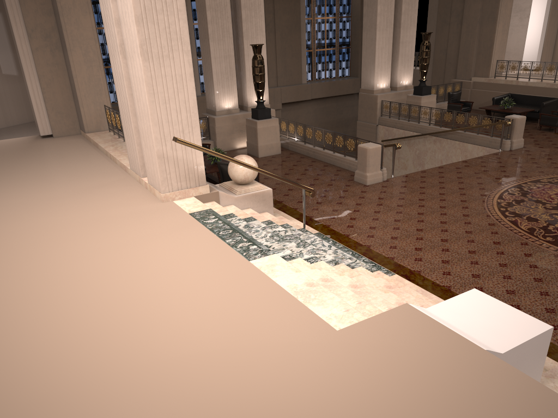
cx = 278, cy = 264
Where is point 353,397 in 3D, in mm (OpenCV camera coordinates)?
(501, 894, 3211)

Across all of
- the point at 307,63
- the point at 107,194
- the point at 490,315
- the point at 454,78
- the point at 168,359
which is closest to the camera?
the point at 168,359

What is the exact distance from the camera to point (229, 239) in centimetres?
569

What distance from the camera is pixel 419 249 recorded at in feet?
24.4

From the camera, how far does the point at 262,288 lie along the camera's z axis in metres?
4.60

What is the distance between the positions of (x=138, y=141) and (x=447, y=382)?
608cm

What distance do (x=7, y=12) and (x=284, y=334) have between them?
1096cm

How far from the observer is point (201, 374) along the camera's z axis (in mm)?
3495

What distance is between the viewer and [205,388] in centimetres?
336

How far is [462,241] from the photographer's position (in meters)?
7.64

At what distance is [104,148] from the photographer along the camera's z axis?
984 cm

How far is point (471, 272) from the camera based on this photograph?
22.0 feet

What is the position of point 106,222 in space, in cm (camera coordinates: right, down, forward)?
(-229, -56, 639)

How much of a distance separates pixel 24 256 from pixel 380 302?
159 inches

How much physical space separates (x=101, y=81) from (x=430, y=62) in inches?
557

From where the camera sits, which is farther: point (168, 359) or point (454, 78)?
point (454, 78)

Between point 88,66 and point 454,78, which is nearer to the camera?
point 88,66

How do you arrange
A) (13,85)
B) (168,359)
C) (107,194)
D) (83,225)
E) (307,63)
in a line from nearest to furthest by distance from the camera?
(168,359) < (83,225) < (107,194) < (13,85) < (307,63)

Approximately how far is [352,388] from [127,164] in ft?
22.3

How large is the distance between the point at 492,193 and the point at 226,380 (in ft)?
26.5

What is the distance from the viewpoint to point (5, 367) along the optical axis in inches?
145

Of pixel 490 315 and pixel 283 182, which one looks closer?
pixel 490 315

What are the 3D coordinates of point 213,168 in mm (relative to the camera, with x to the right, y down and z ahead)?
(-1436, -2111, 10588)
